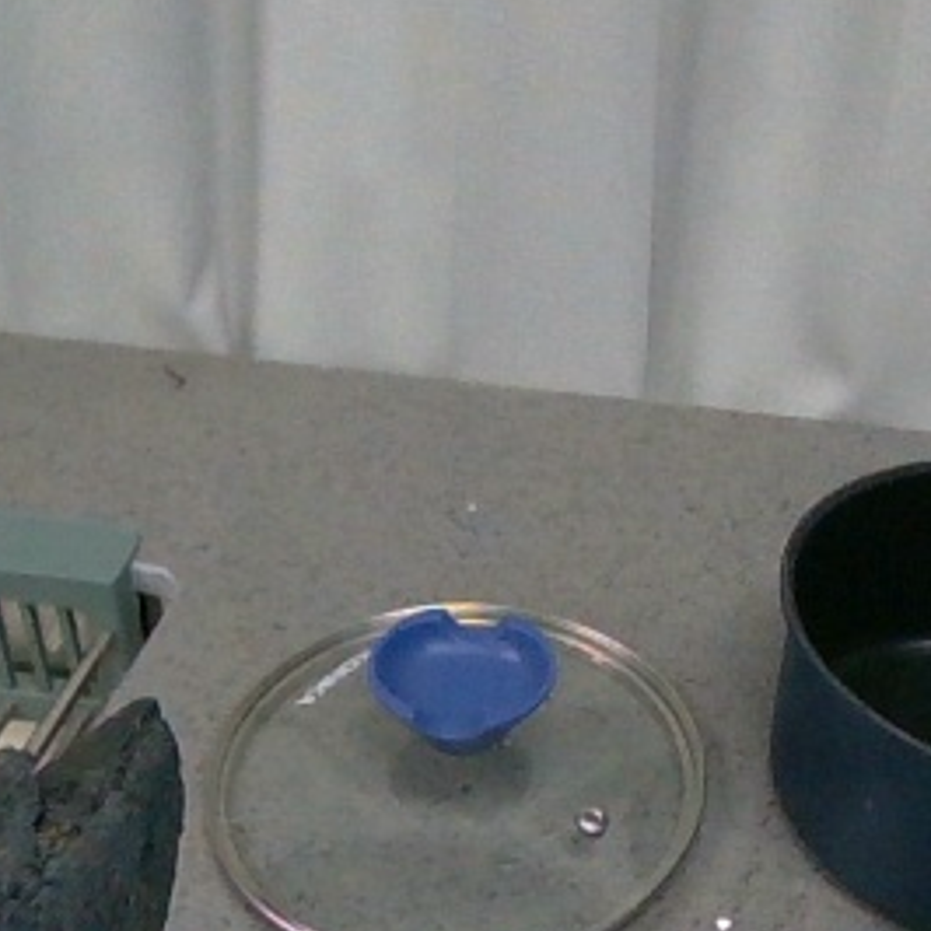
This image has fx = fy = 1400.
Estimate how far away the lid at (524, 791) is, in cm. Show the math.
Actual size ≈ 16.8 cm
Opposite edges: (215, 791), (701, 791)
Size in pixels = 701 - 215 = 486 px
Depth = focal length × actual size / size in pixels = 1400 × 16.8 / 486 = 48.4 cm
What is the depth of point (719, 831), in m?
0.48
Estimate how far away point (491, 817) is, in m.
0.48
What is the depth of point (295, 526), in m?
0.62
